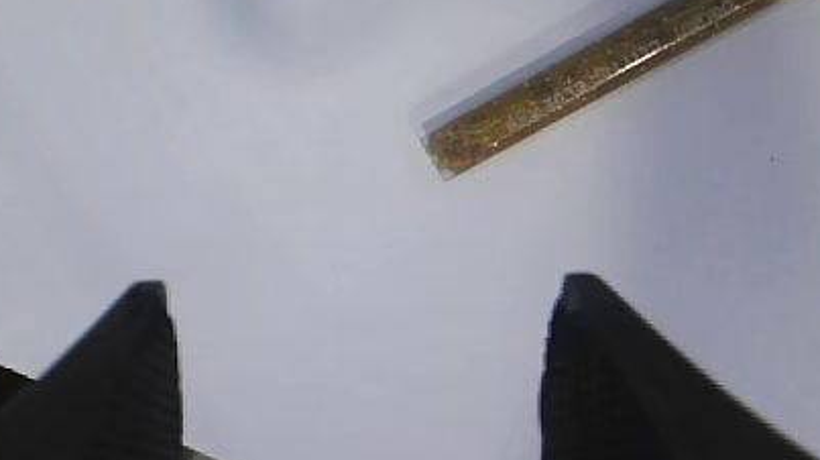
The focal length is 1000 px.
the gold glue pen lateral side - right
